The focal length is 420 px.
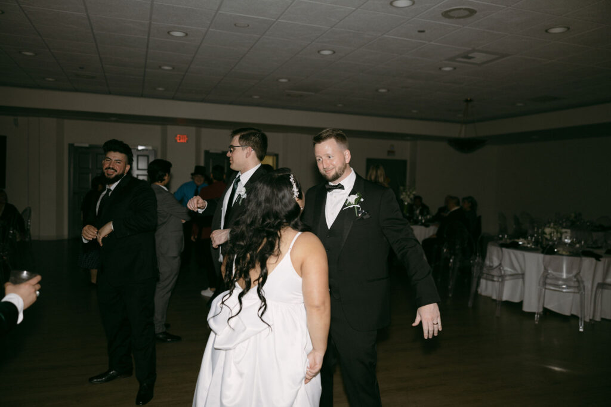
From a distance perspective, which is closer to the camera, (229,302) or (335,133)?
(229,302)

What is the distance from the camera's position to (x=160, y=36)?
17.6ft

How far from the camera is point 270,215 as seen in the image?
5.88 ft

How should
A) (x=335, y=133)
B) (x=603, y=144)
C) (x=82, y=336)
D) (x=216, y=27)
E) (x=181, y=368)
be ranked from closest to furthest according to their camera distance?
(x=335, y=133) → (x=181, y=368) → (x=82, y=336) → (x=216, y=27) → (x=603, y=144)

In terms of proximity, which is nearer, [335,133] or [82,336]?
[335,133]

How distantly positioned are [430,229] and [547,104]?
3757mm

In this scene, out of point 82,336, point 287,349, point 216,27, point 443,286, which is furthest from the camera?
point 443,286

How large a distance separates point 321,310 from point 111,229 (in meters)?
1.79

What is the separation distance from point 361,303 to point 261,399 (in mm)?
762

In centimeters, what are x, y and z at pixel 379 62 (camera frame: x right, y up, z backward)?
(110, 210, -629)

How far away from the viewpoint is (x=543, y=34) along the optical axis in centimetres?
496

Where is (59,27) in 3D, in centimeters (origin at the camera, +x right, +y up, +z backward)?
(-295, 212, -509)

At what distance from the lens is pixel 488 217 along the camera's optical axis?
14734mm

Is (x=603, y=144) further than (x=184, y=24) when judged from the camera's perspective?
Yes

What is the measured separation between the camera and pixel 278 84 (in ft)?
25.9

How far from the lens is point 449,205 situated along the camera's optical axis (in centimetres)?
780

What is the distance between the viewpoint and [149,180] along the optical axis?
12.9 ft

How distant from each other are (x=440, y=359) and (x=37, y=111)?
9.63 metres

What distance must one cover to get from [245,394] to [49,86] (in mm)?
8809

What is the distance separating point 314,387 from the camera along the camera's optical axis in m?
1.91

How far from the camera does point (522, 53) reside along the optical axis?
5.69 m

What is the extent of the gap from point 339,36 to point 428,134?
24.3 feet

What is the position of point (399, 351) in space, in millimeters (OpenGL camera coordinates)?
(905, -1426, -4074)
